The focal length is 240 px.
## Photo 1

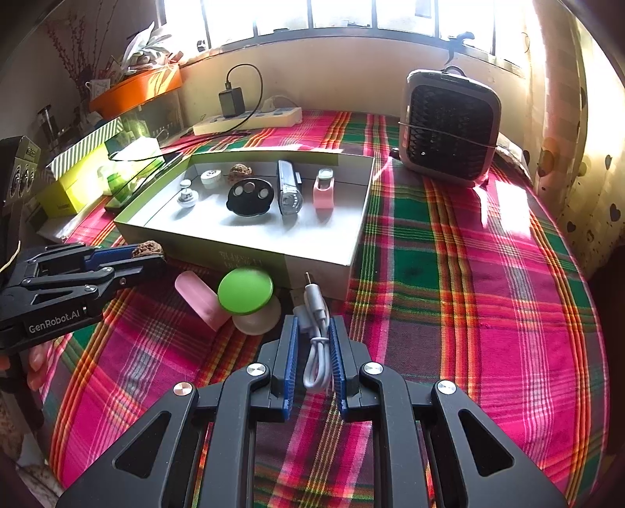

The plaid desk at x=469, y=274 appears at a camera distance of 16 centimetres.
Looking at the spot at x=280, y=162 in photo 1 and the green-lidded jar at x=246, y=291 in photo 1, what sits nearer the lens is the green-lidded jar at x=246, y=291 in photo 1.
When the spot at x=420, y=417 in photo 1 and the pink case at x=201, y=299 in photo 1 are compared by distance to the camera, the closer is the spot at x=420, y=417 in photo 1.
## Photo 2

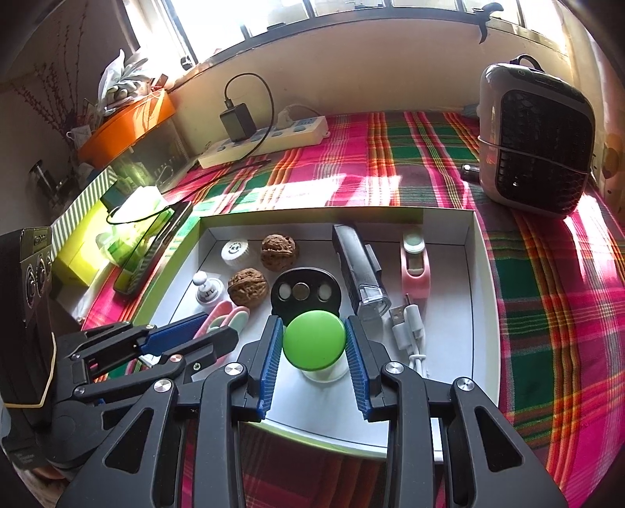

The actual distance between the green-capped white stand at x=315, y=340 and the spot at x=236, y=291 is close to 8 centimetres.
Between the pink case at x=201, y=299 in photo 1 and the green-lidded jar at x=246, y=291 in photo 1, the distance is 3 centimetres.
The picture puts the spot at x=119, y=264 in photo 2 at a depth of 28 centimetres.
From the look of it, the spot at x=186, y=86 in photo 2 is 40 centimetres from the camera.
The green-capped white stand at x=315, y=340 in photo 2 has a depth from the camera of 11 centimetres.
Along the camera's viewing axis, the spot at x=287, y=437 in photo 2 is 8 centimetres out.
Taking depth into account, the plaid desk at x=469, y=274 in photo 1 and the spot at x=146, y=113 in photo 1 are 71 centimetres apart.
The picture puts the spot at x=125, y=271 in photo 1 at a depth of 12 centimetres.
